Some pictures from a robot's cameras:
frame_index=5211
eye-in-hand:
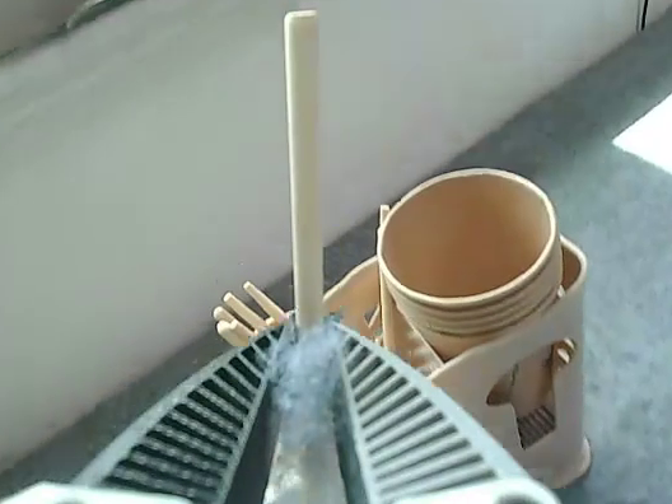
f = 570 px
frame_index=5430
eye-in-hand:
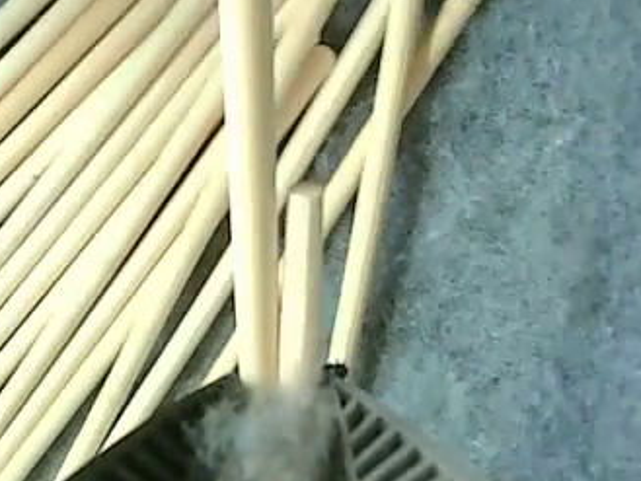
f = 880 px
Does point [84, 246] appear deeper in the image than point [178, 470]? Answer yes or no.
Yes

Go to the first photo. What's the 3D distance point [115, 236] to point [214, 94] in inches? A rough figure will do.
5 inches

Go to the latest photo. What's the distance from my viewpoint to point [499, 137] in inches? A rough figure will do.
7 inches

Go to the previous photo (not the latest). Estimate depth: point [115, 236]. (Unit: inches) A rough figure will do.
17 inches

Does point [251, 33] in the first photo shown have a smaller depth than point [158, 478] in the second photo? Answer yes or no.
No

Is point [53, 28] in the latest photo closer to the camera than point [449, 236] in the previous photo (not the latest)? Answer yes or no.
Yes

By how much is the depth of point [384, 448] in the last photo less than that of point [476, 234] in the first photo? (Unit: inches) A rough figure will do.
7 inches

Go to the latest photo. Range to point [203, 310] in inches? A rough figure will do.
8 inches

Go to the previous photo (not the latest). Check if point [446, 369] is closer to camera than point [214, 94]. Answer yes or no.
Yes

